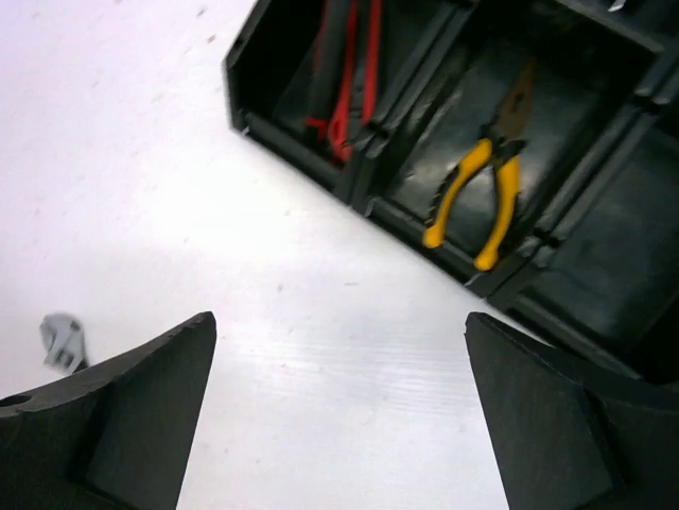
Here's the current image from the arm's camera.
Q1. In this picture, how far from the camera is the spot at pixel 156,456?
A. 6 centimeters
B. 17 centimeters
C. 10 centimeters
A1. C

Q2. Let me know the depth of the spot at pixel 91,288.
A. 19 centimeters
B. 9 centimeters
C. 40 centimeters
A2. C

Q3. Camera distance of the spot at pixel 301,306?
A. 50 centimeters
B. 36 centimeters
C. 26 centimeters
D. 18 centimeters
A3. B

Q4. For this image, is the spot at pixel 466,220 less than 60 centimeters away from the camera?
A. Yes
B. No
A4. A

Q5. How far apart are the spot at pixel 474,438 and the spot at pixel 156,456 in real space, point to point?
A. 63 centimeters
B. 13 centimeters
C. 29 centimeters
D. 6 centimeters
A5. C

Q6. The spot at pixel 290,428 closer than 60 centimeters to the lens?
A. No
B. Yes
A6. B

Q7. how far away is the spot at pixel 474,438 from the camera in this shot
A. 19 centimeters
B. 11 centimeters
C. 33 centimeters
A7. C

